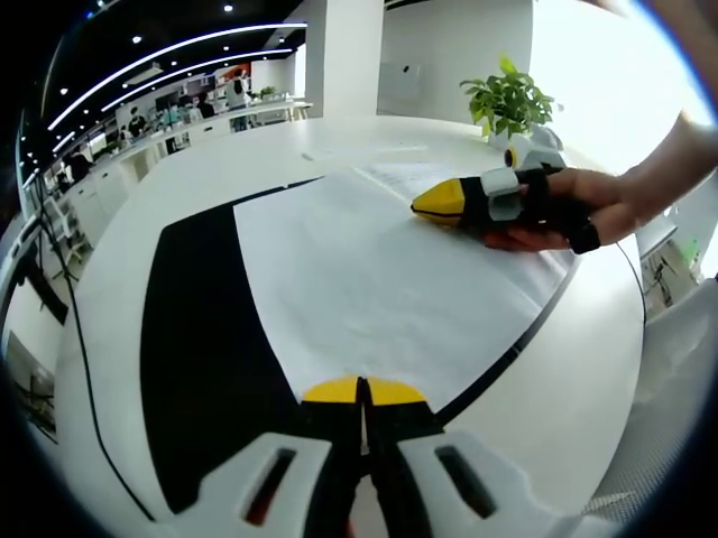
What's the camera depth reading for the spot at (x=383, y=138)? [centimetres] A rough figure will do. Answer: 55 cm
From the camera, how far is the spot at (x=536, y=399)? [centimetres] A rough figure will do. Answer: 11 cm
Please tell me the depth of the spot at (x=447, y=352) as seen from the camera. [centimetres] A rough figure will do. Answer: 13 cm
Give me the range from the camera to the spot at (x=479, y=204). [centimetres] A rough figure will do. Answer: 18 cm
